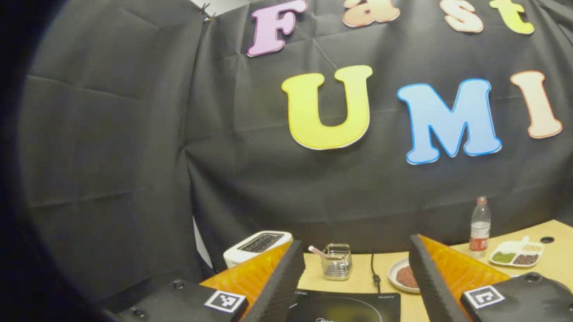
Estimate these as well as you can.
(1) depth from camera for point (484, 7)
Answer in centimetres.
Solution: 48.5 cm
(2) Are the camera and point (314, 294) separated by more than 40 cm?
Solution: yes
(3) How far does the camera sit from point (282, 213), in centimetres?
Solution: 88.0 cm
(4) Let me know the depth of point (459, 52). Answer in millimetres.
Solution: 579 mm
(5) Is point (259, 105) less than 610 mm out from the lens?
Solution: no
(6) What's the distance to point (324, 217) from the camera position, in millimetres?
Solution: 815 mm
